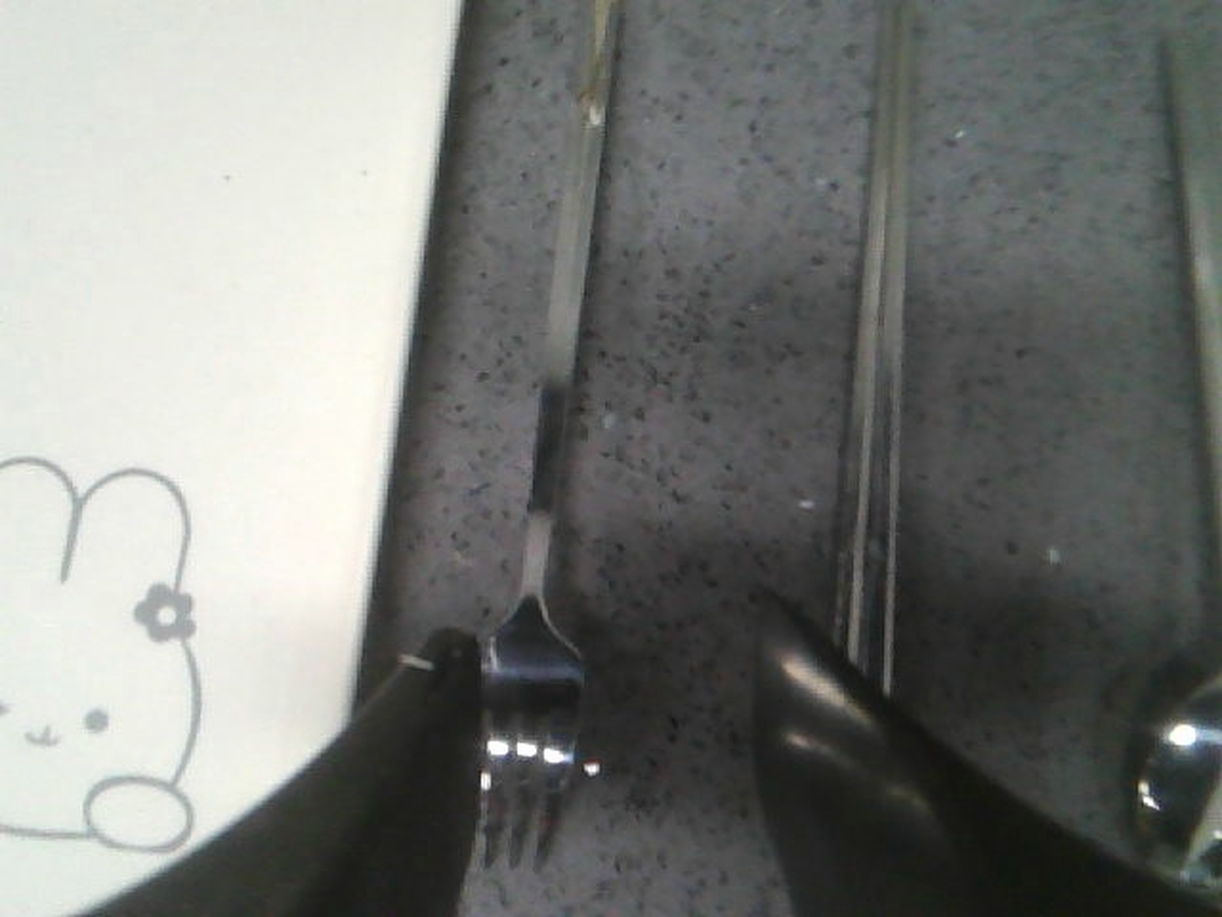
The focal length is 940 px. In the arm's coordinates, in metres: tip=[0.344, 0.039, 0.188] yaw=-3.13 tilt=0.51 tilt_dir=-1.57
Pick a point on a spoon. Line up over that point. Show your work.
Spoon: pixel (1179, 757)
Where the gripper would land: (625, 648)
Gap right in the picture ≈ 0.114 m
Gap up in the picture ≈ -0.024 m
Picture right, in the arm's axes = (cos(yaw), sin(yaw)) = (cos(-3.13), sin(-3.13)) = (-1.000, -0.012)
Picture up, in the arm's axes = (-sin(yaw), cos(yaw)) = (0.012, -1.000)
Move = gap right * picture right + gap up * picture up = 0.114 * (-1.000, -0.012) + (-0.024) * (0.012, -1.000) = (-0.114, 0.023) m
Target = tip + move = (0.344, 0.039) + (-0.114, 0.023) = (0.230, 0.062) m
Length of the move = sqrt((-0.114)^2 + 0.023^2) = 0.116 m
Lined up already (within 0.02 m)? 0.116 >= 0.02, so no
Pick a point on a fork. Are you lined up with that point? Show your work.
Fork: pixel (554, 421)
Where the gripper would land: (625, 648)
Gap right in the picture ≈ -0.013 m
Gap up in the picture ≈ 0.047 m
Picture right, in the arm's axes = (cos(yaw), sin(yaw)) = (cos(-3.13), sin(-3.13)) = (-1.000, -0.012)
Picture up, in the arm's axes = (-sin(yaw), cos(yaw)) = (0.012, -1.000)
Move = gap right * picture right + gap up * picture up = -0.013 * (-1.000, -0.012) + 0.047 * (0.012, -1.000) = (0.014, -0.047) m
Target = tip + move = (0.344, 0.039) + (0.014, -0.047) = (0.358, -0.008) m
Length of the move = sqrt(0.014^2 + (-0.047)^2) = 0.049 m
Lined up (within 0.02 m)? 0.049 >= 0.02, so no
